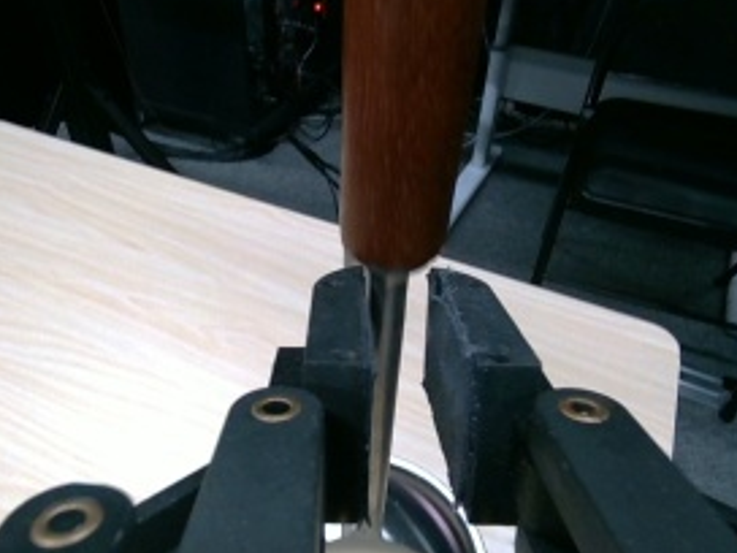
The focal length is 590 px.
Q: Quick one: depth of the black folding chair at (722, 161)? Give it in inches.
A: 41.9 in
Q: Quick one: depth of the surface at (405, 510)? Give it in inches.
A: 13.6 in
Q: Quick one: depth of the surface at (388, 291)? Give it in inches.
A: 3.8 in
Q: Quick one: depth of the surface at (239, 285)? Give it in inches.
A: 19.7 in
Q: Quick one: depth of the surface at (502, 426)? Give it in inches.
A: 3.0 in
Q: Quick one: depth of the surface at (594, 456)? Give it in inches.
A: 2.5 in
